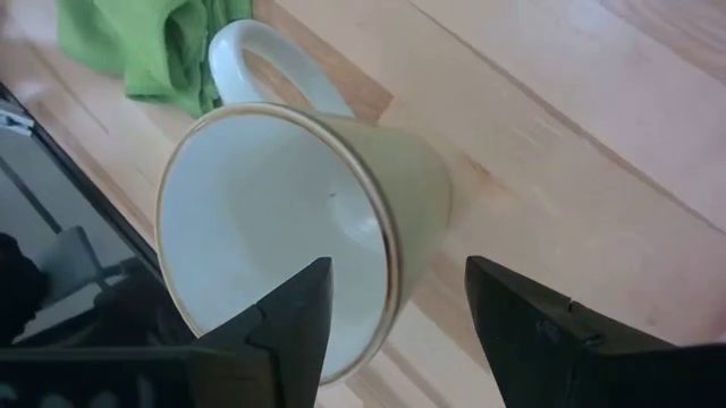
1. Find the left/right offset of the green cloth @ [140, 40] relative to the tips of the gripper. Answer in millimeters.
left by 149
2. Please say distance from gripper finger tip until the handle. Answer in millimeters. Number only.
100
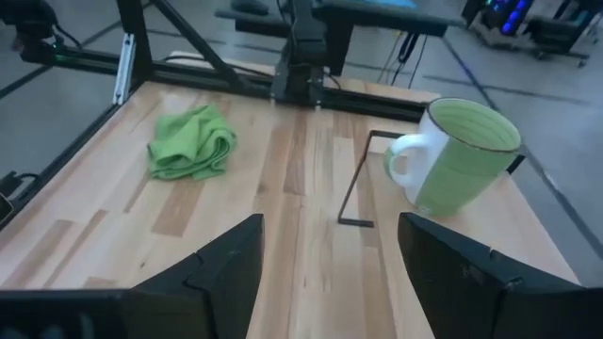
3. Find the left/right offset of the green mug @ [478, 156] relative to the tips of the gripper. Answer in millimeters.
right by 140
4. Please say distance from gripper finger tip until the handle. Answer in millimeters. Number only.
200
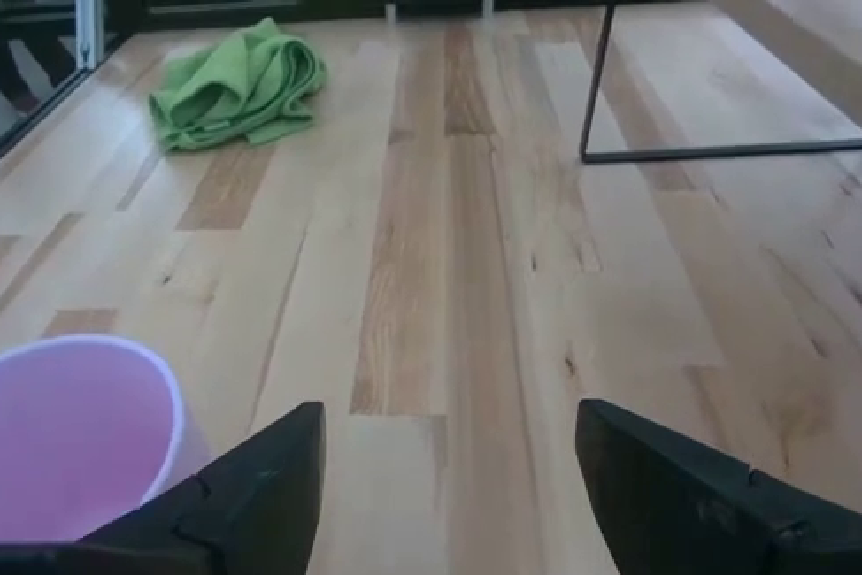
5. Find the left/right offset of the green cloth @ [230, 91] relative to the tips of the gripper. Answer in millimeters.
left by 139
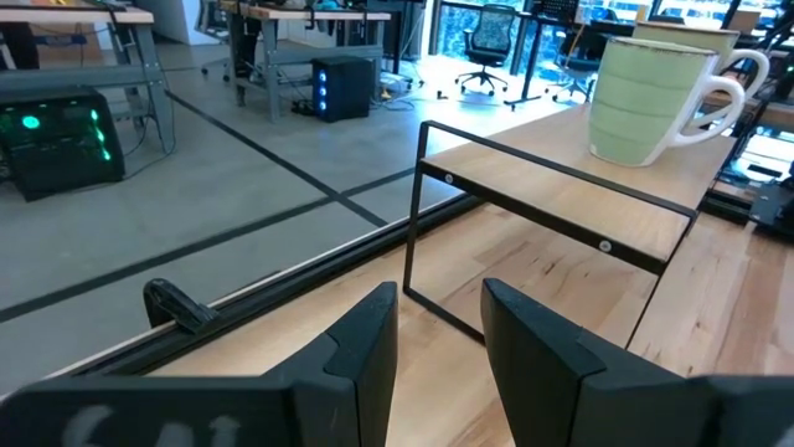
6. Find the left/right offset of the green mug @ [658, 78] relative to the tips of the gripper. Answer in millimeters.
right by 202
